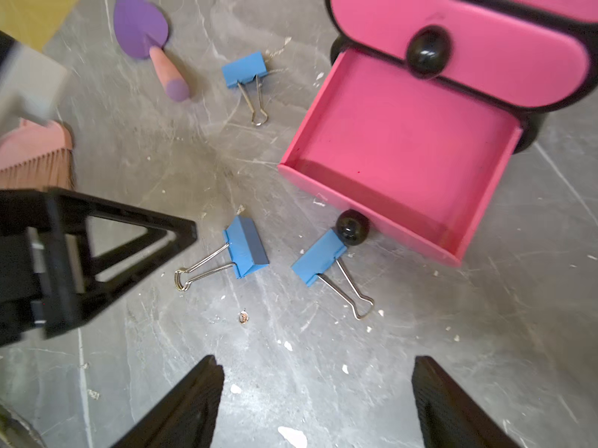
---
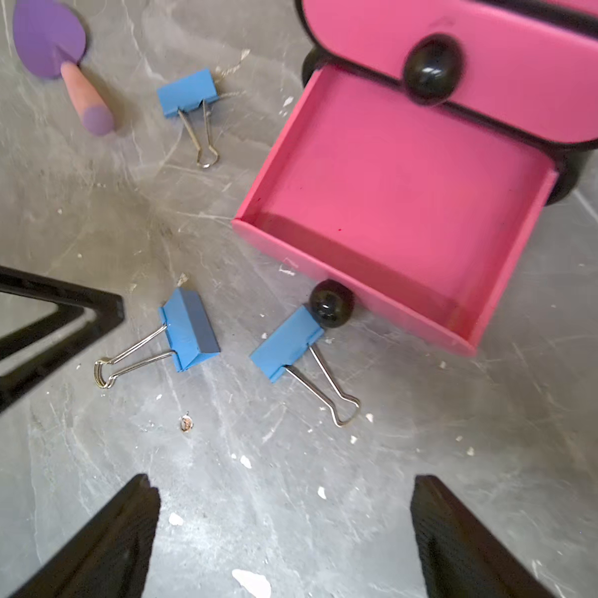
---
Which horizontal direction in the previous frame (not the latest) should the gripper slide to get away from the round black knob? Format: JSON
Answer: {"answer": "left"}
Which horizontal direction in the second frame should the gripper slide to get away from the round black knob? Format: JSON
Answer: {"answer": "left"}
